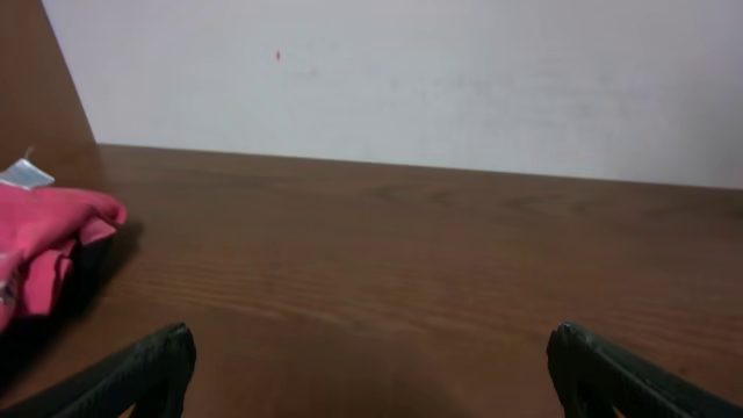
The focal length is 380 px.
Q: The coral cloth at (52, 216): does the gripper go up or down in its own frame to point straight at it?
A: down
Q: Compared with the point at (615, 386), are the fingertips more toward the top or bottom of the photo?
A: top
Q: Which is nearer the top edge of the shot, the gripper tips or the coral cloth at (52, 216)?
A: the coral cloth at (52, 216)
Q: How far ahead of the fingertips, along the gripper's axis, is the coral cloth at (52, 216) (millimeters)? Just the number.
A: 226
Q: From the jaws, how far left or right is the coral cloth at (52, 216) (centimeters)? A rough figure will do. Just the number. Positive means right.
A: -29
